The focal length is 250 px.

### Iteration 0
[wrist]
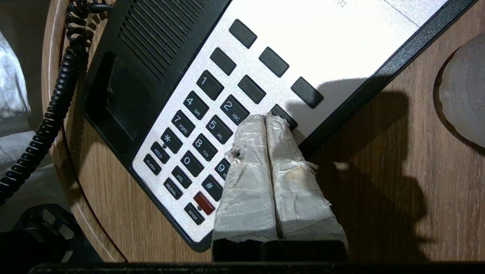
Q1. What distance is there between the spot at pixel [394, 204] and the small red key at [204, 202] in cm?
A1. approx. 12.3 cm


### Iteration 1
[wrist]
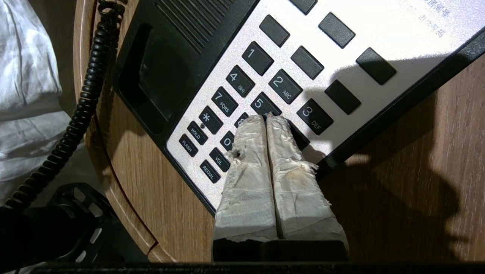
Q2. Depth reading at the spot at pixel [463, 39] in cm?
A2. approx. 8.7 cm

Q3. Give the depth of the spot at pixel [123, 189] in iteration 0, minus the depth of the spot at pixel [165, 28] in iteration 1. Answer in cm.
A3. 7.3 cm


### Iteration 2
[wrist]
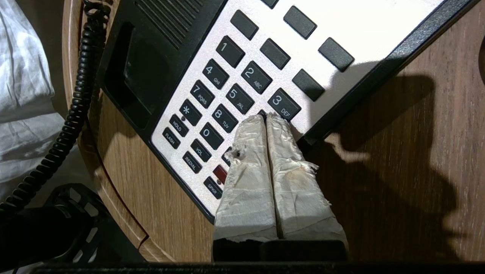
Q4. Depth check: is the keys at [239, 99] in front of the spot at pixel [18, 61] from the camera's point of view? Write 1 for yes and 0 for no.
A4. 1

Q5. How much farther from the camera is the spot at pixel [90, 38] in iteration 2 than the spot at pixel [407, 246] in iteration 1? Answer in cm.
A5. 8.0 cm


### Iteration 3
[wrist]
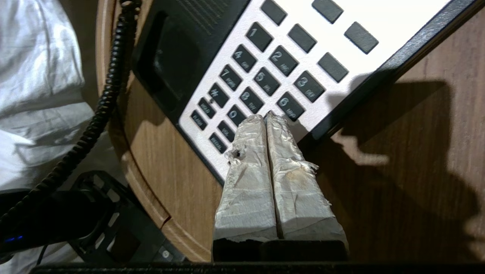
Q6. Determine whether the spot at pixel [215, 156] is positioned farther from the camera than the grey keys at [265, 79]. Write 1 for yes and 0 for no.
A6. 1

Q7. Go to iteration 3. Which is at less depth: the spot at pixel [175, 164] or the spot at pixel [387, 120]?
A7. the spot at pixel [387, 120]

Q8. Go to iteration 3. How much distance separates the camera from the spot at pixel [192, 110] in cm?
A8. approx. 18.9 cm

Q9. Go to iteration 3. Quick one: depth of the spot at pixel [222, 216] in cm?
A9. approx. 7.4 cm

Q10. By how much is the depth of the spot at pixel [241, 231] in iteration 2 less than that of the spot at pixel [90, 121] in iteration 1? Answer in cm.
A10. 18.7 cm

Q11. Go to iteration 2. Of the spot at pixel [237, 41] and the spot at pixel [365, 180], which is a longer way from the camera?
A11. the spot at pixel [365, 180]

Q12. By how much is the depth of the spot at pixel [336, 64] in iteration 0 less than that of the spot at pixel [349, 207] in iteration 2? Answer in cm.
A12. 5.2 cm

